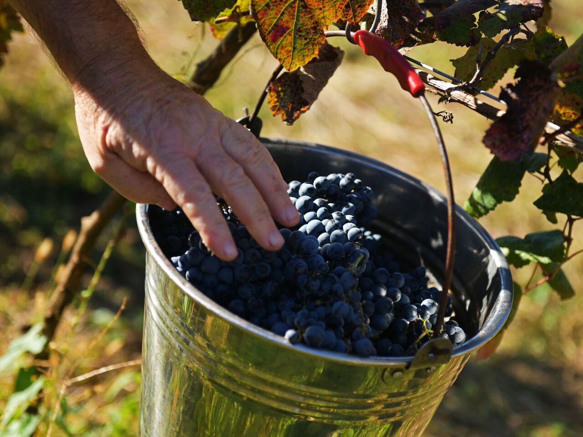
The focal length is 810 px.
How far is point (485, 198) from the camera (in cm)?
80.2
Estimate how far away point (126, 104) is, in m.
0.621
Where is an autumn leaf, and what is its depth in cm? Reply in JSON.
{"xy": [523, 112], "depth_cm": 59.1}
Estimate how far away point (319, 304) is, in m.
0.625
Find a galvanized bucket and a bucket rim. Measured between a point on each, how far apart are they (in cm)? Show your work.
Galvanized bucket: pixel (300, 378), depth ≈ 59.7 cm
Bucket rim: pixel (334, 356), depth ≈ 56.7 cm
Gap across the image ≈ 3.2 cm
Depth gap = 59.7 - 56.7 = 3.0 cm
Straight-line distance = √(gap across the image² + depth gap²) = √(3.2² + 3.0²) = 4.4 cm
